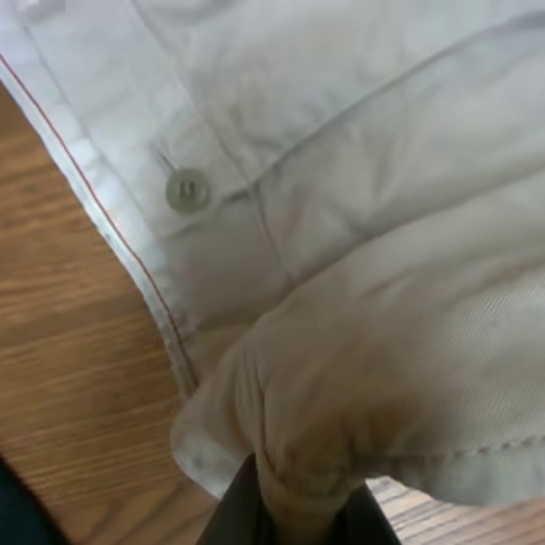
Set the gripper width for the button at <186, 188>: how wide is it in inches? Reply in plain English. Something like 0.7 in.
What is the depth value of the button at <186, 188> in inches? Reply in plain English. It's 8.6 in away.
